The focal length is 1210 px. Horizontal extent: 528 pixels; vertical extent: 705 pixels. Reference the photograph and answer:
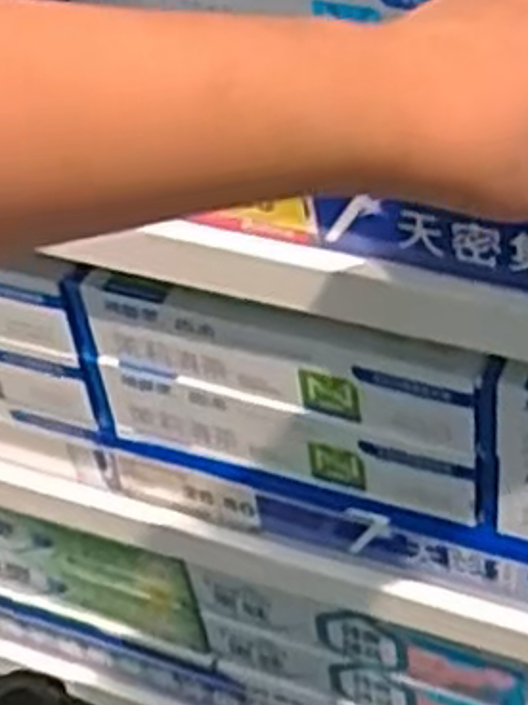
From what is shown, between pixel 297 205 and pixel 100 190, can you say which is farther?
pixel 297 205

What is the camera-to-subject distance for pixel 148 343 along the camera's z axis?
0.655 metres

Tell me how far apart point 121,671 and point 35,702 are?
0.099 metres

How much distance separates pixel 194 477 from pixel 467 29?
15.17 inches

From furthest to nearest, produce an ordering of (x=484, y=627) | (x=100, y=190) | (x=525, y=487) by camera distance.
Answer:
(x=484, y=627) > (x=525, y=487) > (x=100, y=190)

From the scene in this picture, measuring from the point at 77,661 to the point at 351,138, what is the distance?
0.655 meters

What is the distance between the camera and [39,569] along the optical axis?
880 mm

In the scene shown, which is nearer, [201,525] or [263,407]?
[263,407]

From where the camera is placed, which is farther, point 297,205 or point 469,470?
point 469,470

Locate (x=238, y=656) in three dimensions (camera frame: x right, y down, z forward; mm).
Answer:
(-16, 203, 836)

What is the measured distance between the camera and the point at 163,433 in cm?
69.7

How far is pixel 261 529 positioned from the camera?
70.6 centimetres

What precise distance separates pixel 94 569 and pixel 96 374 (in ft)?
0.660

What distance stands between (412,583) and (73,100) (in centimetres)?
41.1

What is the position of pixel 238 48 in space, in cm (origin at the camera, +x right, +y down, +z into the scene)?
(-0.8, -8.8, 35.0)

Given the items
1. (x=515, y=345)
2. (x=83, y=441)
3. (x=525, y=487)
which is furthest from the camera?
(x=83, y=441)

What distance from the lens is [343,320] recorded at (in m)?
0.547

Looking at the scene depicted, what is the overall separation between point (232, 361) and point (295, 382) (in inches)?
1.43

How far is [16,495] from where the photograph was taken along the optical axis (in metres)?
0.785

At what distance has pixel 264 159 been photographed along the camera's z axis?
1.179ft

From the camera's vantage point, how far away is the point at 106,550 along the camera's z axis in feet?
2.678

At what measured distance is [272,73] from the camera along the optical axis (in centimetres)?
35.2

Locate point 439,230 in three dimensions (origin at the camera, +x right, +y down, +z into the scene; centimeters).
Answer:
(7.4, -5.1, 50.4)
